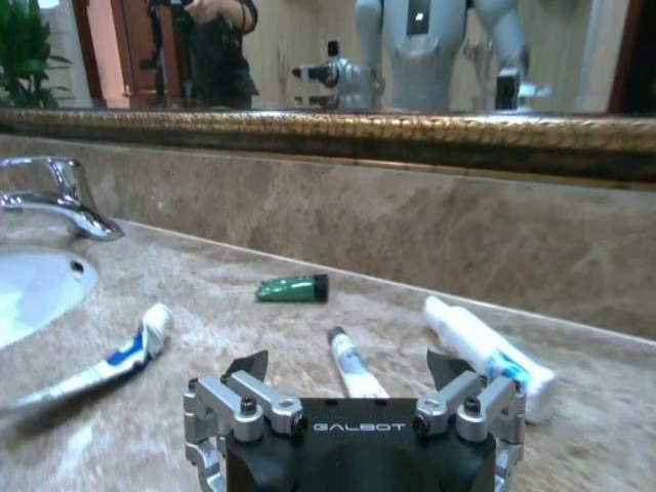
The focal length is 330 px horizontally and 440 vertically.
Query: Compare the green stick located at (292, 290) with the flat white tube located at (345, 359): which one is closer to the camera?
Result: The closer one is the flat white tube.
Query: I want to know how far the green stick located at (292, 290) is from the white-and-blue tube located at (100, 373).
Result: Approximately 219 mm.
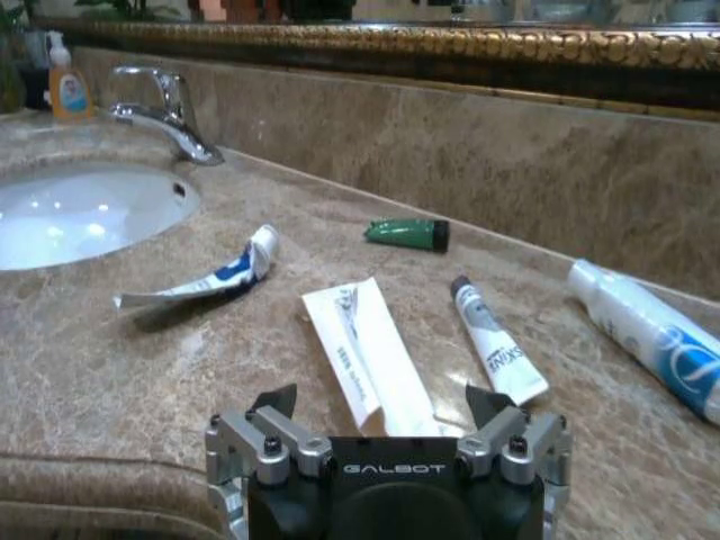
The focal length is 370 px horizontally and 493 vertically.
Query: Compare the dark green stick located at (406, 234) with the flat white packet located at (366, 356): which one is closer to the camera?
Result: The closer one is the flat white packet.
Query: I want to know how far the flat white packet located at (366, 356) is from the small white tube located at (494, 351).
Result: Approximately 99 mm.
